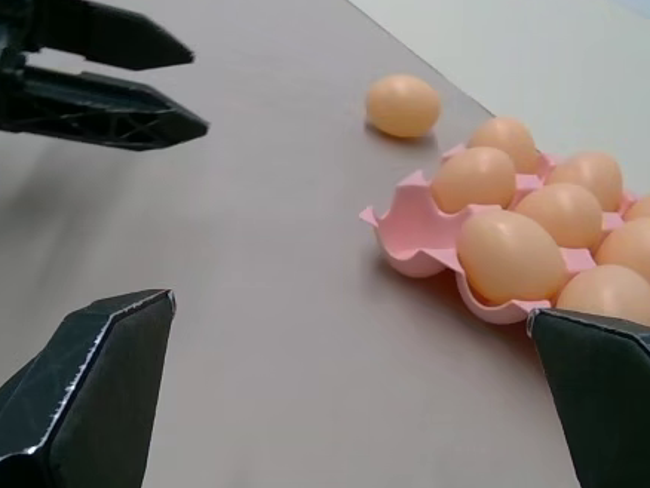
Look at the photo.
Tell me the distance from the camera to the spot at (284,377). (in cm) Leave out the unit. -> 23.9
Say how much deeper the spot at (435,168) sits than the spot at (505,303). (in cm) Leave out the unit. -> 13.3
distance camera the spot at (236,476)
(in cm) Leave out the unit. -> 20.1
